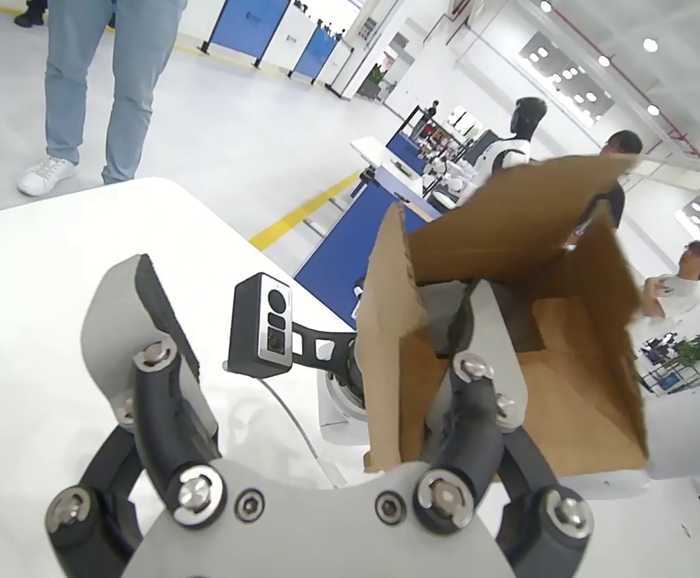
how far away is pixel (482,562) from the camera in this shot 55 millimeters from the camera.
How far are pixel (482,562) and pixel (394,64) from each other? approx 7779 millimeters
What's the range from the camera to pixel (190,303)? It's roughly 440 millimeters from the lens.
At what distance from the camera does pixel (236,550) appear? Roughly 52 millimeters.
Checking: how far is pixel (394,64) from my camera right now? 6368 millimeters from the camera.
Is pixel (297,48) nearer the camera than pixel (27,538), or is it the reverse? Pixel (27,538), it seems.
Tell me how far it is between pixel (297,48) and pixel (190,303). Roughly 5832 millimeters.
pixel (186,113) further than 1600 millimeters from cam yes
